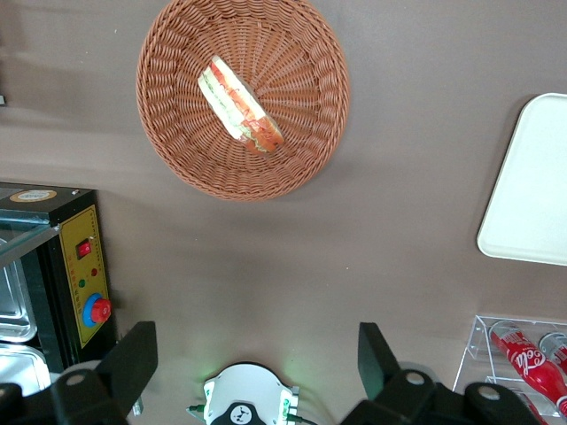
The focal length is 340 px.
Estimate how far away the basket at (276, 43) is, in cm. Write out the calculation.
Real size ≈ 29.4 cm
Opposite edges: (137, 100), (348, 100)
Size in pixels = 348 - 137 = 211 px
Distance from the camera = focal length · real size / size in pixels = 340 · 29.4 / 211 = 47.4 cm
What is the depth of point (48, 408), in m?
0.097
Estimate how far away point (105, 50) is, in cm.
51.0
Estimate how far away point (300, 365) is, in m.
0.710
